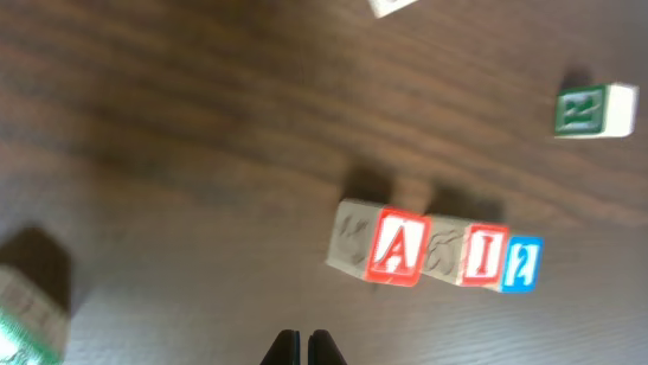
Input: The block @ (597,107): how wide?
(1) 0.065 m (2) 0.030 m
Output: 2
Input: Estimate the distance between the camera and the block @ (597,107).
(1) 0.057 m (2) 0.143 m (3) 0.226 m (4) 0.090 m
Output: 3
